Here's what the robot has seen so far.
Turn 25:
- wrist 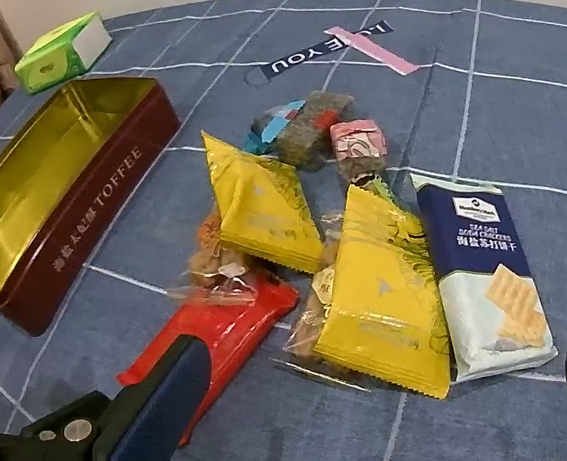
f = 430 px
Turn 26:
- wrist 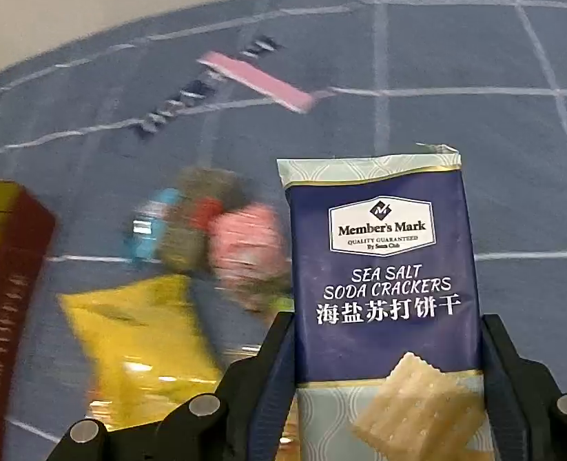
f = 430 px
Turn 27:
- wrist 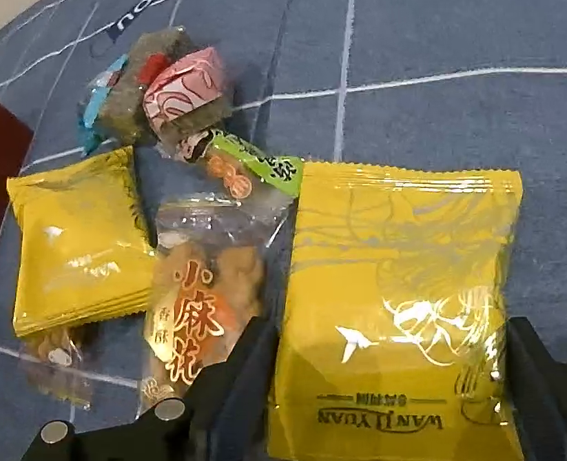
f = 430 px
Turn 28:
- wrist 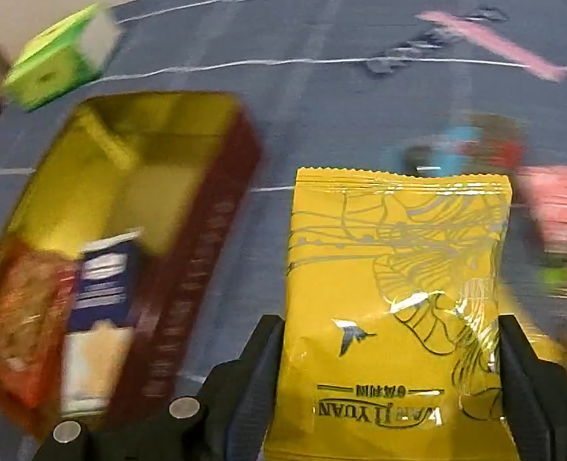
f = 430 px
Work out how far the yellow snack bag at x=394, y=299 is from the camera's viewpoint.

10.8 cm

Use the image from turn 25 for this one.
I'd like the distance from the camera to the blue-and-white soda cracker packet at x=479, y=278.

19.0 cm

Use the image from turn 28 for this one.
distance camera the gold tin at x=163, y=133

33.5 cm

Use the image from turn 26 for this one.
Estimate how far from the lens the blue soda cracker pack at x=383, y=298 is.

10.9 cm

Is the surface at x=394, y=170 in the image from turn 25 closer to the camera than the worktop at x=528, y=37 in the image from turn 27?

nope

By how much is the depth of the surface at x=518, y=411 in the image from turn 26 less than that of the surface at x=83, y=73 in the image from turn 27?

21.6 cm

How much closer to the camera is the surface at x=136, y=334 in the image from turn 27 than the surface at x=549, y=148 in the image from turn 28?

5.2 cm

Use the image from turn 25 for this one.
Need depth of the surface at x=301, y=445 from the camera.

19.4 cm

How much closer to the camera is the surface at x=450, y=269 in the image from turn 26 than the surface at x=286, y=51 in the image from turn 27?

9.0 cm

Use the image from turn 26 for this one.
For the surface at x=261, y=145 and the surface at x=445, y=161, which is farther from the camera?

the surface at x=261, y=145

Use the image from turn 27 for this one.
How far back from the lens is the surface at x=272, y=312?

14.3 cm

